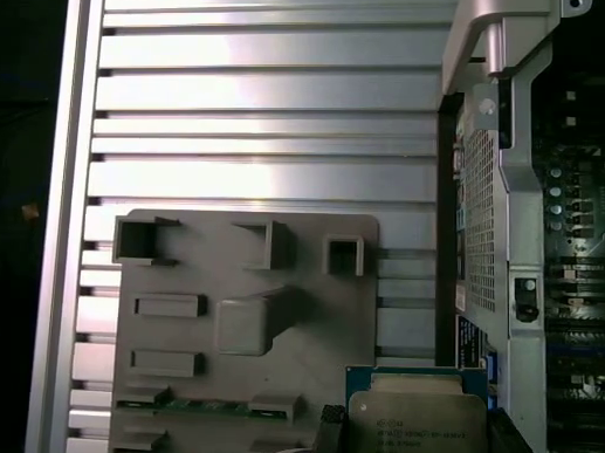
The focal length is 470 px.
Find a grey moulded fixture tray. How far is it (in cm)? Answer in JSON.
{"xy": [247, 309], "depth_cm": 24.1}
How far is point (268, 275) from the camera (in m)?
0.381
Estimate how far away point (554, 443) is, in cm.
33.9
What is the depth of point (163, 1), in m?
0.421
